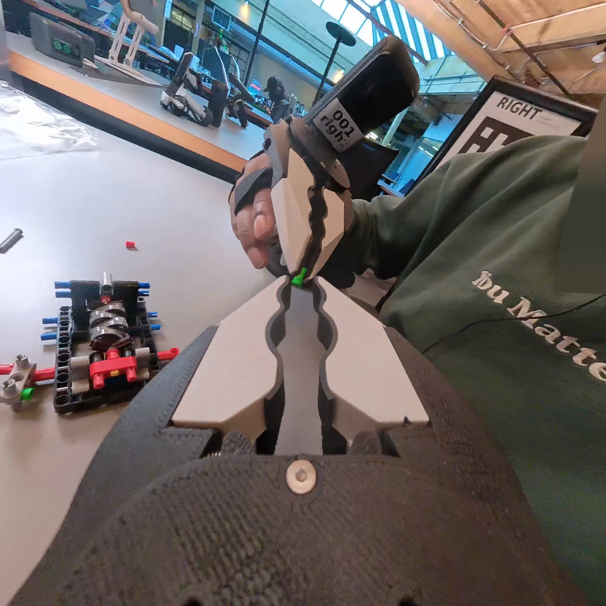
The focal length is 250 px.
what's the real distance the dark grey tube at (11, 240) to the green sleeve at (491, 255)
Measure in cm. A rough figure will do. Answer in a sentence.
The segment joining the dark grey tube at (11, 240) and the green sleeve at (491, 255) has a length of 45cm.

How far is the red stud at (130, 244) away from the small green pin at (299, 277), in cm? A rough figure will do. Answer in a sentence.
In the real scene, the red stud at (130, 244) and the small green pin at (299, 277) are separated by 24cm, point to point.

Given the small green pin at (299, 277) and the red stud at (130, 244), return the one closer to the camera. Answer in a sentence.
Weighing the small green pin at (299, 277) against the red stud at (130, 244) for camera distance, the nearer is the small green pin.

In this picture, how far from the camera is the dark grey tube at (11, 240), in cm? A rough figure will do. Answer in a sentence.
By my estimate, the dark grey tube at (11, 240) is 22cm from the camera.

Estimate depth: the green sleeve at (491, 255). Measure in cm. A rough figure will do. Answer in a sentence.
Measured from the camera, the green sleeve at (491, 255) is 26cm away.

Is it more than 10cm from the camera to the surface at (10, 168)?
yep

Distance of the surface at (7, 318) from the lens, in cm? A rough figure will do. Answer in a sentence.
Relative to the camera, the surface at (7, 318) sits at a depth of 18cm.

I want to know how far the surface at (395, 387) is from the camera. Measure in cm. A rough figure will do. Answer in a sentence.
The surface at (395, 387) has a depth from the camera of 7cm.

